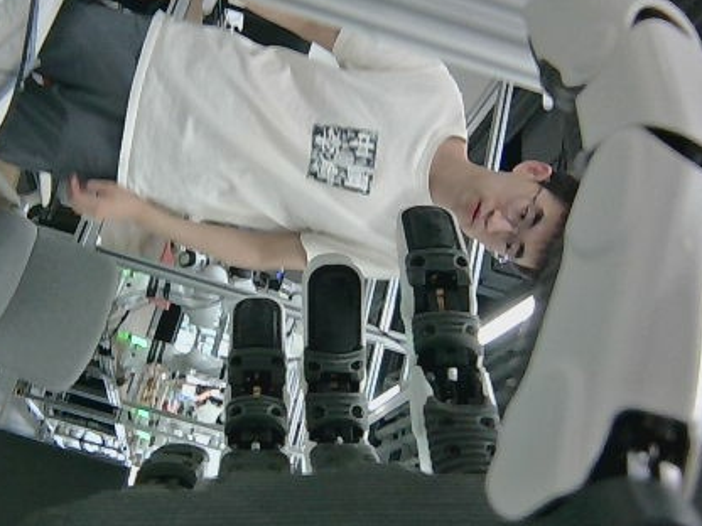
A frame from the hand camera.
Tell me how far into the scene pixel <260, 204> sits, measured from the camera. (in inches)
around 49.9 in
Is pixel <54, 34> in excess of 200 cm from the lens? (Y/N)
N
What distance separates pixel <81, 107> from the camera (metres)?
around 1.210 m
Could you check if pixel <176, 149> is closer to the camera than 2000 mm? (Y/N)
Y
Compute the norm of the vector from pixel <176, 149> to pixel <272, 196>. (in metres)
around 0.171 m
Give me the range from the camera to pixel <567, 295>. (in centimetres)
around 8.7 cm
